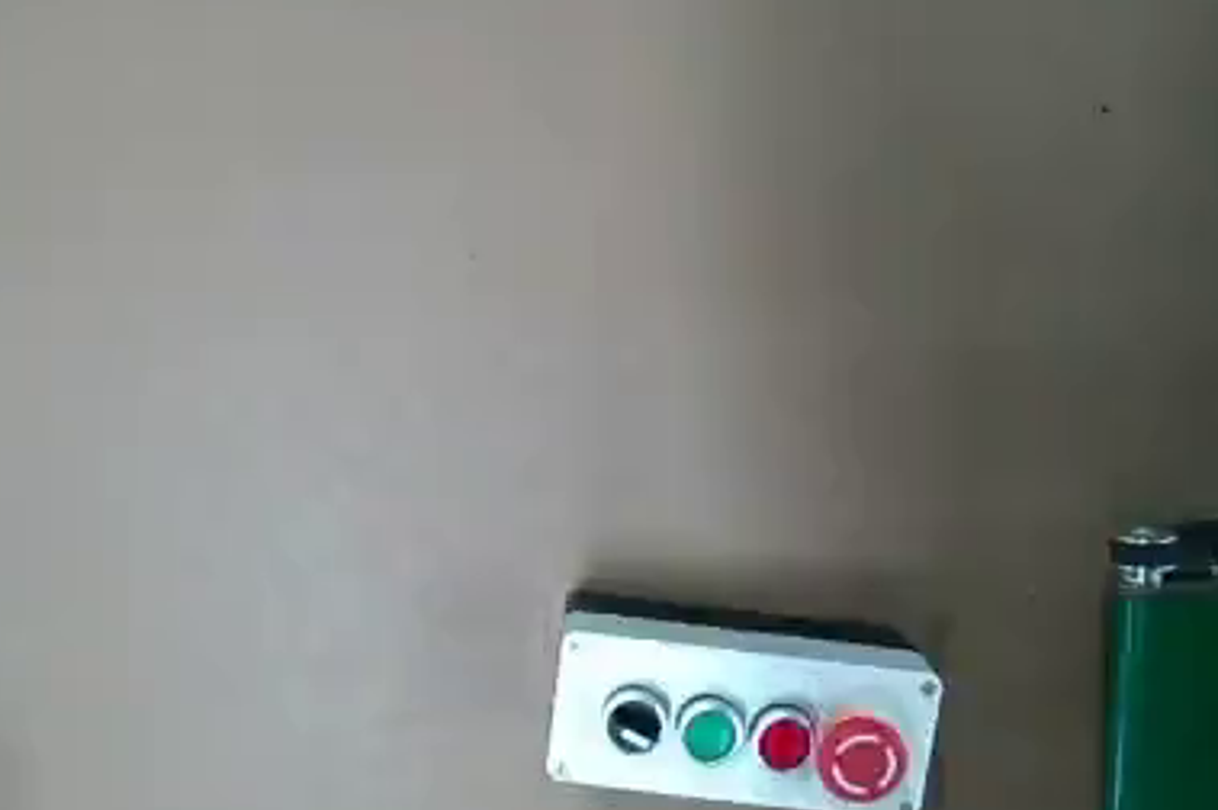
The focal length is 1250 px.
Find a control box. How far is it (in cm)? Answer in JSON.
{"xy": [682, 702], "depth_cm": 55.5}
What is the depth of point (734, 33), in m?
0.57
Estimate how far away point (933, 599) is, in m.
0.62
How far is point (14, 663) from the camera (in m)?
0.63
